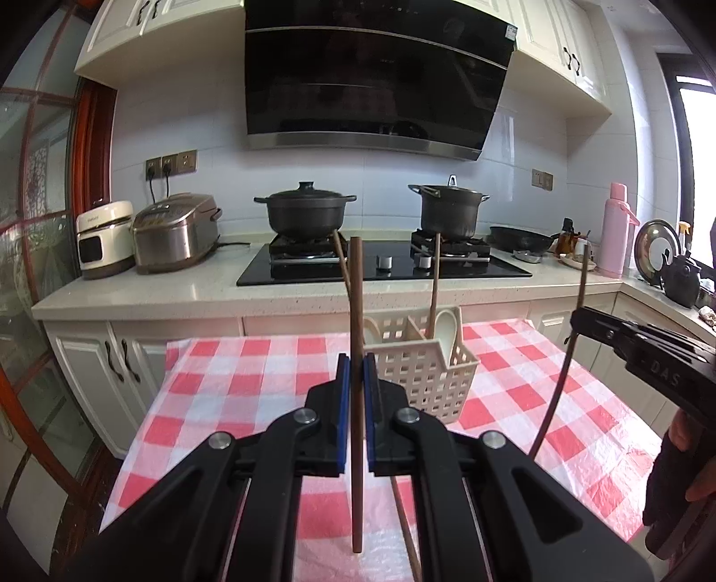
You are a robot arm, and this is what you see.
The range from the camera to the cream slotted utensil caddy at (421, 376) is 29.1 cm.
The range from the camera to the point at (266, 237) is 102.0 cm.
The range from the camera to the steel rice cooker at (177, 233) is 63.3 cm.
The range from the camera to the table at (251, 372) is 44.2 cm.
The range from the camera to the kitchen counter at (179, 296) is 50.9 cm.
